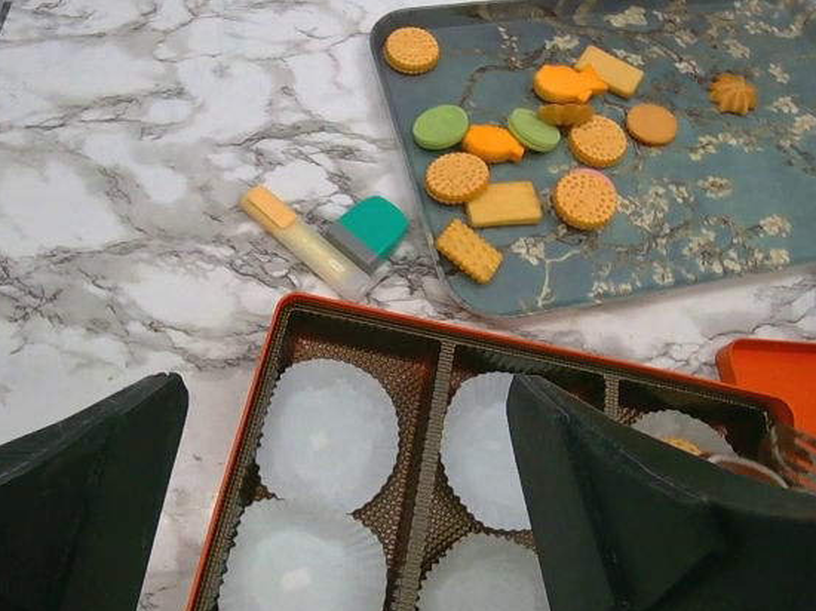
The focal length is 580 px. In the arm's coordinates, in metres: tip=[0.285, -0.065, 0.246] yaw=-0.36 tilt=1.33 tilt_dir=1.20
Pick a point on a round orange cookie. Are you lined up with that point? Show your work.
Round orange cookie: pixel (598, 141)
Going straight down, the gripper lands at: (331, 507)
Error right in the picture ≈ 0.207 m
Error up in the picture ≈ 0.286 m
Picture right, in the arm's axes = (cos(yaw), sin(yaw)) = (cos(-0.36), sin(-0.36)) = (0.936, -0.352)
Picture up, in the arm's axes = (-sin(yaw), cos(yaw)) = (0.352, 0.936)
Move = error right · picture right + error up · picture up = 0.207 · (0.936, -0.352) + 0.286 · (0.352, 0.936) = (0.294, 0.195) m
New position = tip + move = (0.285, -0.065) + (0.294, 0.195) = (0.579, 0.130) m
Distance to move = √(0.294² + 0.195²) = 0.353 m
Lined up (within 0.02 m)? 0.353 ≥ 0.02, so no
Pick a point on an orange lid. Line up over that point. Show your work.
Orange lid: pixel (800, 374)
Going straight down, the gripper lands at: (331, 507)
Error right in the picture ≈ 0.337 m
Error up in the picture ≈ 0.097 m
Picture right, in the arm's axes = (cos(yaw), sin(yaw)) = (cos(-0.36), sin(-0.36)) = (0.936, -0.352)
Picture up, in the arm's axes = (-sin(yaw), cos(yaw)) = (0.352, 0.936)
Move = error right · picture right + error up · picture up = 0.337 · (0.936, -0.352) + 0.097 · (0.352, 0.936) = (0.350, -0.028) m
New position = tip + move = (0.285, -0.065) + (0.350, -0.028) = (0.635, -0.093) m
Distance to move = √(0.350² + (-0.028)²) = 0.351 m
Lined up before the move (within 0.02 m)? 0.351 ≥ 0.02, so no
